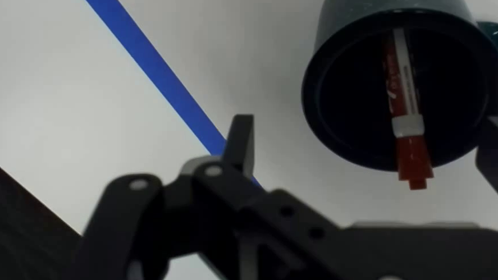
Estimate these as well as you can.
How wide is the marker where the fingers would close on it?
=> Just about 1.5 cm.
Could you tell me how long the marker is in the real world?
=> Approximately 8.0 cm.
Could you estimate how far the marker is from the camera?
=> The depth is 22.5 cm.
